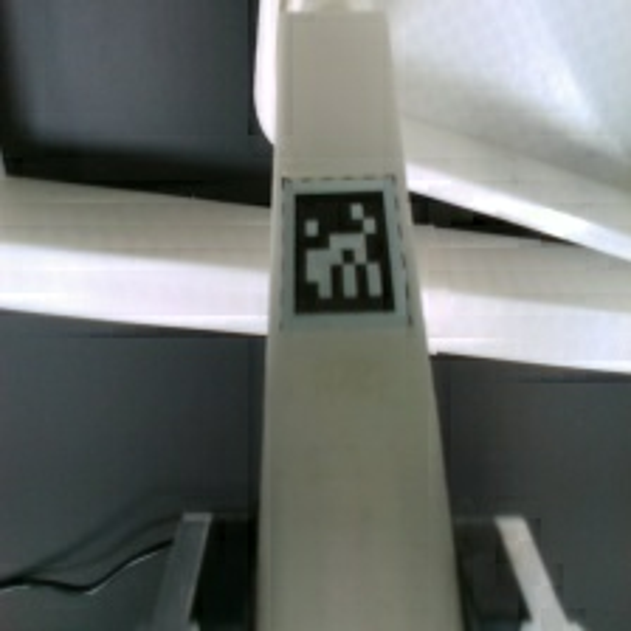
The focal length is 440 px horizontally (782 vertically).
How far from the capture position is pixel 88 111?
0.197 m

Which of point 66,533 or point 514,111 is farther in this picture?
point 66,533

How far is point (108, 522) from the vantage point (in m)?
0.299

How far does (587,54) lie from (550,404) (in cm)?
12.5

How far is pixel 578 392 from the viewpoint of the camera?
10.43 inches

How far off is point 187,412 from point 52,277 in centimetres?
9.2

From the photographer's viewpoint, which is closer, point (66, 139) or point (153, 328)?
point (66, 139)

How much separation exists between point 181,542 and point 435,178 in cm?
14.1

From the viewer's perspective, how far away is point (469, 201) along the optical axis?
7.61 inches

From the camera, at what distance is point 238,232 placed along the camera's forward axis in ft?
0.667

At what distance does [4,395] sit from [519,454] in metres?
0.312

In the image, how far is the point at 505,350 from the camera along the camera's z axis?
211 millimetres

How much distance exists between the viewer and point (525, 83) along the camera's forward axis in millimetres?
192

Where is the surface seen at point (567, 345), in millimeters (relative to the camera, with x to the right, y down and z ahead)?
(117, 9, 211)

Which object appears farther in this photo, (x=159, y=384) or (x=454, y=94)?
(x=159, y=384)

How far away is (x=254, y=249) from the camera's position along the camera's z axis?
200 millimetres

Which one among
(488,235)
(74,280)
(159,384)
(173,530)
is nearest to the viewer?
(74,280)

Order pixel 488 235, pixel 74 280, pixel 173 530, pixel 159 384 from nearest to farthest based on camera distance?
pixel 74 280, pixel 488 235, pixel 159 384, pixel 173 530

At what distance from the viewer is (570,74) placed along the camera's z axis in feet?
0.627

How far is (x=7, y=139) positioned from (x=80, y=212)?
39mm

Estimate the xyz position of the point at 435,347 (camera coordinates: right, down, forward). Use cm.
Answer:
(5.4, 1.0, 21.0)

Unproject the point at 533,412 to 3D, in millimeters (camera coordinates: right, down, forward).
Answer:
(129, 35, 270)

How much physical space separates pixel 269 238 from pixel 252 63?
0.043 metres
